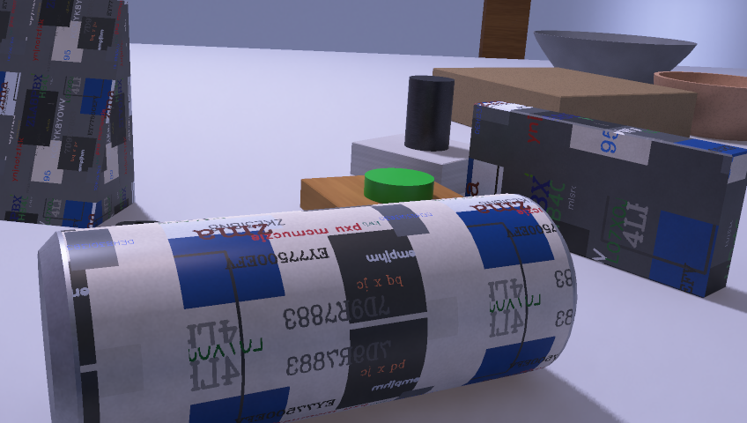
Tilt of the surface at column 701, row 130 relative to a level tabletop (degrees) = 55
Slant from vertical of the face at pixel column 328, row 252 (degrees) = 55
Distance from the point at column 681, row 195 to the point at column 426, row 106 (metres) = 0.17
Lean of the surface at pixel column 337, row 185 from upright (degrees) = 90
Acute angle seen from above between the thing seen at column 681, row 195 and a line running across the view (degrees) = 48
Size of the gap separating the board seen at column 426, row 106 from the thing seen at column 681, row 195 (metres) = 0.03
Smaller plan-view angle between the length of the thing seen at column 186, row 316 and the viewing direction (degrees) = 63
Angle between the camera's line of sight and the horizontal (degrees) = 17
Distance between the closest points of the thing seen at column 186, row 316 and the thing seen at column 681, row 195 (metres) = 0.09
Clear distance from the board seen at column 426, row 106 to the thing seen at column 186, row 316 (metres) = 0.16
